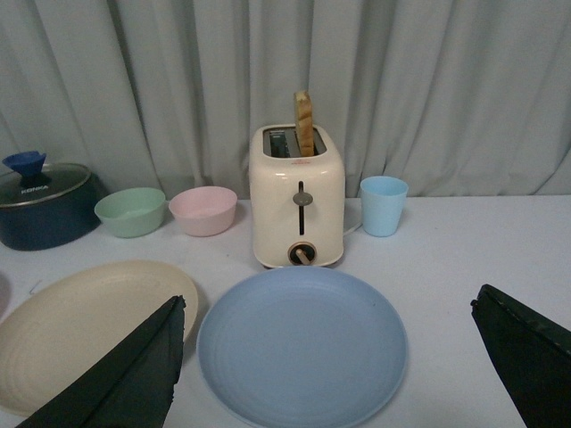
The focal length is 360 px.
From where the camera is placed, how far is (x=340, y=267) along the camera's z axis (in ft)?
1.724

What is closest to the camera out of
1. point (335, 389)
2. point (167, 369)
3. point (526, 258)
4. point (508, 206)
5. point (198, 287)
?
point (167, 369)

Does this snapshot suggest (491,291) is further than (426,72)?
No

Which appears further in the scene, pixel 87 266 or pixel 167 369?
pixel 87 266

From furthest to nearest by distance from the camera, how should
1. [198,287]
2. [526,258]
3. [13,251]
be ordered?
[13,251]
[526,258]
[198,287]

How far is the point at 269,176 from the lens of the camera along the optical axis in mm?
447

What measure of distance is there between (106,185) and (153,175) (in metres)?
0.095

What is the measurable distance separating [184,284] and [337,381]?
23.0 cm

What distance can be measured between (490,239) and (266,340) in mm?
412

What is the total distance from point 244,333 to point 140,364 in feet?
1.153

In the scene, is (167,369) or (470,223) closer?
(167,369)

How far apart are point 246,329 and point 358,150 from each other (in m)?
0.381

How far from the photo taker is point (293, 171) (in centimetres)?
44.4

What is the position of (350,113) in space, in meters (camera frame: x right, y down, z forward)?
(0.109, -0.178, 0.604)

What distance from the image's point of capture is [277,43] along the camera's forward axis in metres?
0.541

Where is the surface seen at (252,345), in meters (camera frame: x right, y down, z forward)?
(-0.037, 0.142, 0.396)

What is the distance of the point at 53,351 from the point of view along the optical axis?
394 millimetres

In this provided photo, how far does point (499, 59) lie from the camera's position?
0.551 metres

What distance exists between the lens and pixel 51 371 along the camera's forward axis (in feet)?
1.223

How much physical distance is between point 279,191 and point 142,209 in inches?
13.48

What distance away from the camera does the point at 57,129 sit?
0.621 m

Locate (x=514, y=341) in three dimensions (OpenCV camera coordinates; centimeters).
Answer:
(5.5, 2.9, 8.4)

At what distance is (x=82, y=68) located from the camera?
0.549 metres
